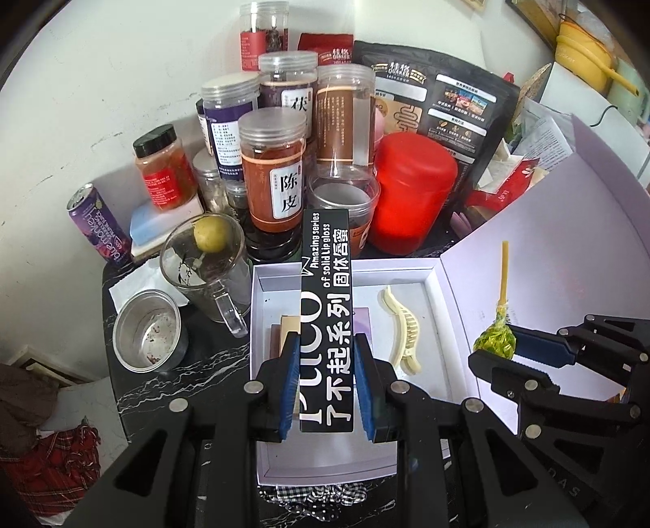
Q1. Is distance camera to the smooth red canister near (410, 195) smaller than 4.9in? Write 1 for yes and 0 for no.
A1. 0

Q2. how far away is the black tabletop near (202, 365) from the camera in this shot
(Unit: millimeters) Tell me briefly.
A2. From the viewpoint of this photo, the black tabletop near (202, 365) is 253mm away.

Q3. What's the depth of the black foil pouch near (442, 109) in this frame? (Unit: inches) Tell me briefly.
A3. From where the picture was taken, the black foil pouch near (442, 109) is about 10.0in away.

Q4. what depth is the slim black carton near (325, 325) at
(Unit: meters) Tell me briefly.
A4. From the viewpoint of this photo, the slim black carton near (325, 325) is 0.114m away.

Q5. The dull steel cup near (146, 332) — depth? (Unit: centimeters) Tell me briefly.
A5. The dull steel cup near (146, 332) sits 25.8cm from the camera.

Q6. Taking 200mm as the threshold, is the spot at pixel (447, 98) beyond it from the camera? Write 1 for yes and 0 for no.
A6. 1

